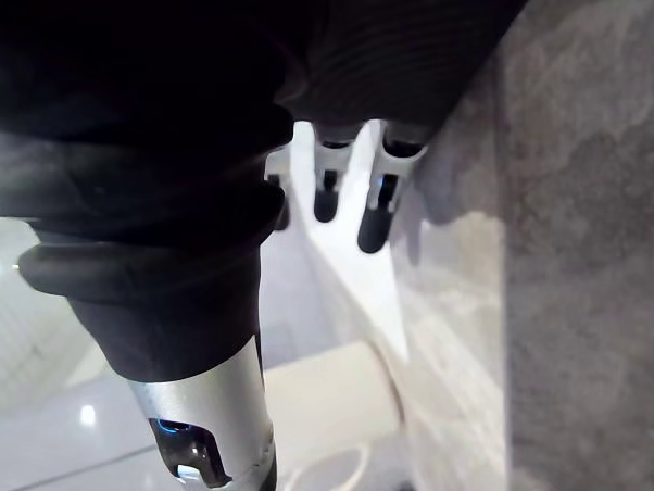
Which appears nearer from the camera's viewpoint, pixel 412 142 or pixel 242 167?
pixel 242 167

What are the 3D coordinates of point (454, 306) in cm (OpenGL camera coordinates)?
(6.8, -3.3, -17.7)

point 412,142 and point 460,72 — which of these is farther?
point 412,142

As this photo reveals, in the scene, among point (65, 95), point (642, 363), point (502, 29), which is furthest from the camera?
point (642, 363)

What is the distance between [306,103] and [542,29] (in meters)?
0.07

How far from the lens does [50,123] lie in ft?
0.14

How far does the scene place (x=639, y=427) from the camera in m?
0.11

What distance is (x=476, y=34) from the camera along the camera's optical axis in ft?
0.22

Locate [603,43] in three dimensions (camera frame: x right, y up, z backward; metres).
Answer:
(0.068, 0.050, -0.083)

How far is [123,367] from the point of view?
0.07 m

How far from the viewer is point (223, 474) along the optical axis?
0.310ft

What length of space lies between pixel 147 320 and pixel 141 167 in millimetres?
34

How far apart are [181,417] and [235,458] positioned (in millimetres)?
23

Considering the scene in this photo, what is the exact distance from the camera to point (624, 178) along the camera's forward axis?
0.09 meters

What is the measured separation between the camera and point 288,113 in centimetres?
6.5

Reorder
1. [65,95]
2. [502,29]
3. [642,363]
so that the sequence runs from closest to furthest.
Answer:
[65,95] < [502,29] < [642,363]

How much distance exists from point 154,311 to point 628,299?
0.13 m

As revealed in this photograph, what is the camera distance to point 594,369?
0.12 metres

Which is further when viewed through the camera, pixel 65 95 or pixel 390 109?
pixel 390 109

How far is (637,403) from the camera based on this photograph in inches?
4.31

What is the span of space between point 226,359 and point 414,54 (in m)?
0.08

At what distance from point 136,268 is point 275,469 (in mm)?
97

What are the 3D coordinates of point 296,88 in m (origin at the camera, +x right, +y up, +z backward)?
(-0.006, 0.031, -0.064)
